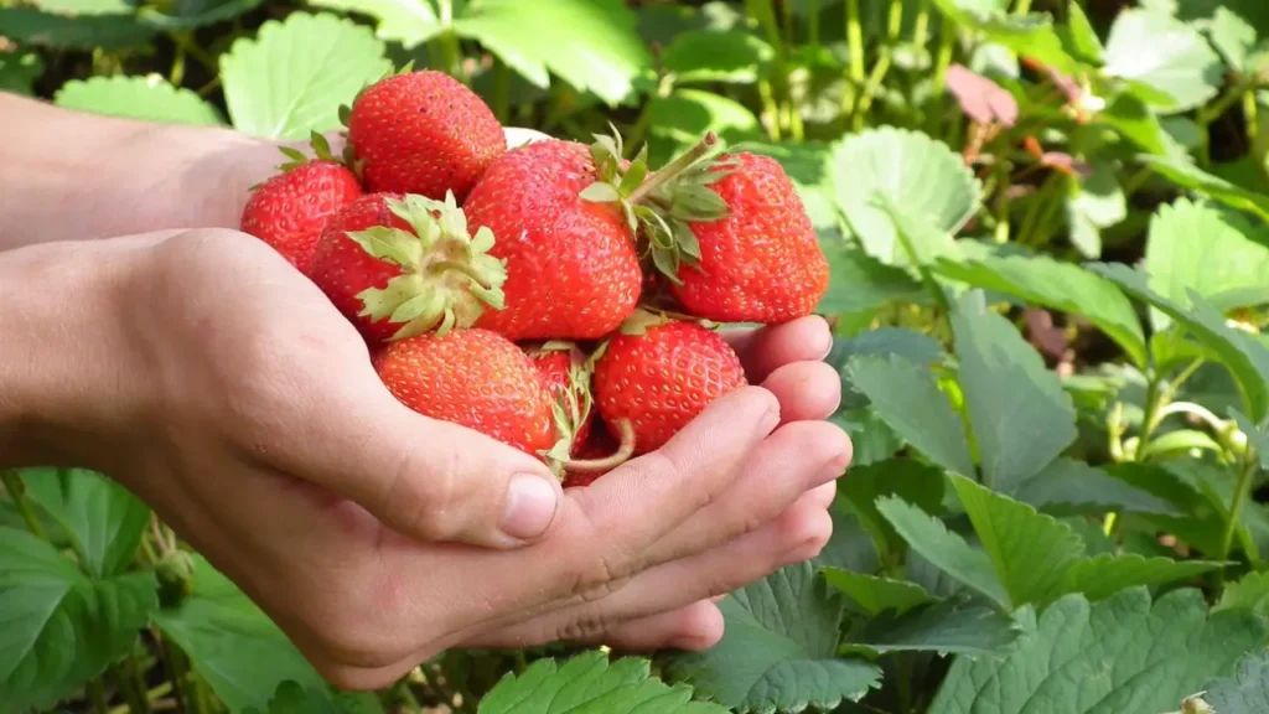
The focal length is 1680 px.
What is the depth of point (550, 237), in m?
0.380
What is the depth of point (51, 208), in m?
0.472
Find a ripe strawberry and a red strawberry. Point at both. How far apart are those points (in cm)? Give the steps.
Ripe strawberry: pixel (407, 267), depth ≈ 36.2 cm
Red strawberry: pixel (555, 244), depth ≈ 37.9 cm
Offset across the image ≈ 3.2 cm
Depth offset = 37.9 - 36.2 = 1.7 cm
Straight-line distance = √(offset across the image² + depth offset²) = √(3.2² + 1.7²) = 3.6 cm
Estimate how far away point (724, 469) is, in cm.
34.6
